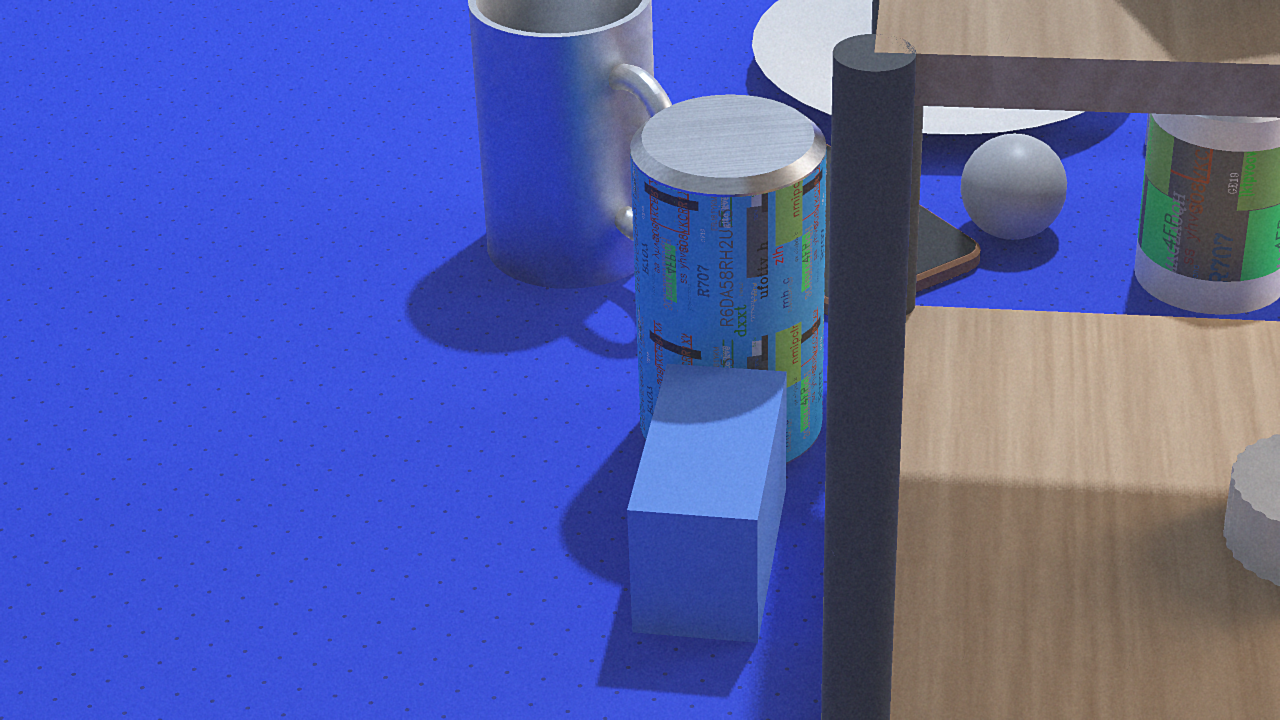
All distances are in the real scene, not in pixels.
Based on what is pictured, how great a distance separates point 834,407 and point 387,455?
28.5 cm

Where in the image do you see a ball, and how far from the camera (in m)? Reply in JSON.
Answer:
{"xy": [1013, 186], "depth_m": 0.925}

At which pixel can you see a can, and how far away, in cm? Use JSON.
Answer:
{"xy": [731, 248], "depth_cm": 76.7}

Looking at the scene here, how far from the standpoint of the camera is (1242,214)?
2.878 ft

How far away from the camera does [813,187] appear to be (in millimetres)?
772

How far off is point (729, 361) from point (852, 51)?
0.257 meters

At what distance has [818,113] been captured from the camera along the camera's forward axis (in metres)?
1.049

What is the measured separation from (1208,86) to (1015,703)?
236 millimetres

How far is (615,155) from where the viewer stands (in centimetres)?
90.6

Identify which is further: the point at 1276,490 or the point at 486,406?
the point at 486,406

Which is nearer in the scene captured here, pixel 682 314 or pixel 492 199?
pixel 682 314

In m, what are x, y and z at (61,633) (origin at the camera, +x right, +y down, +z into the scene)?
(-0.190, 0.090, 0.766)

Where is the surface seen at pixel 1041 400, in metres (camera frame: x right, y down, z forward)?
(0.144, 0.015, 0.835)

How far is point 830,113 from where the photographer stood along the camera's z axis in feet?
3.321

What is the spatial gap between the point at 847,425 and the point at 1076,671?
165 millimetres

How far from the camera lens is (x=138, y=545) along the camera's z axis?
0.804m

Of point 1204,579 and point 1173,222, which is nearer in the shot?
point 1204,579

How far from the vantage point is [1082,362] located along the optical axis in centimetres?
85.4

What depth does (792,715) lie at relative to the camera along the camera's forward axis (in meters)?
0.723
